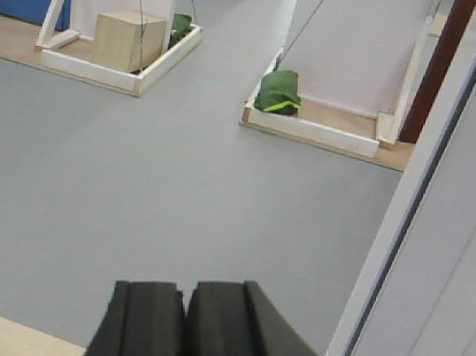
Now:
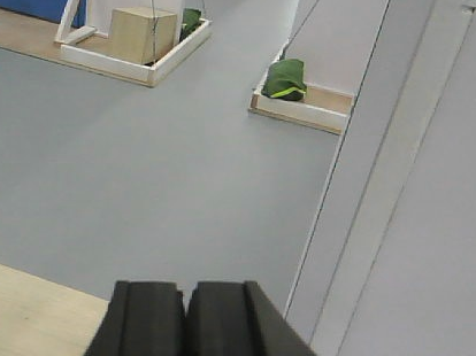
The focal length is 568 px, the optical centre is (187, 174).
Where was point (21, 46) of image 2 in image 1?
[0, 50]
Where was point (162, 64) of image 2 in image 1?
[149, 73]
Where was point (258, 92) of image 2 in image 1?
[250, 105]
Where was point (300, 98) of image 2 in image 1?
[294, 112]
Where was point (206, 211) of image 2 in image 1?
[193, 238]
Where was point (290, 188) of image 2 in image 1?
[283, 212]
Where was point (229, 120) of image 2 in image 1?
[219, 134]
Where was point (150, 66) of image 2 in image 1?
[136, 74]
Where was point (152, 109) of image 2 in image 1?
[137, 121]
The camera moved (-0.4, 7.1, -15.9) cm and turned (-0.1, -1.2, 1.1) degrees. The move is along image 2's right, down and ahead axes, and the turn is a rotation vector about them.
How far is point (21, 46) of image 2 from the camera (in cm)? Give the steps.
Match in image 1: (0, 50)
Lens distortion: small
Without the rotation = (0, 50) rotated by (0.1, 1.2, -1.1) degrees = (11, 53)
Parallax in x = 11 - 21 = -10 px
Pixels from centre = 11 - 187 = -176 px
Depth = (focal length * move right - pixels from centre * move ahead) / parallax = (568 * (-0.4) - (-176) * (-15.9)) / (-10) = (-227.2 - 2798.4) / (-10) = -3025.6 / (-10) = 302.6 cm
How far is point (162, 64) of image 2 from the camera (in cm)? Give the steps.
Match in image 1: (149, 73)
Lens distortion: small
Without the rotation = (149, 73) rotated by (0.1, 1.2, -1.1) degrees = (159, 73)
Parallax in y = 73 - 64 = 9 px, too small to triangulate
Depth by eye: about 296.6 cm
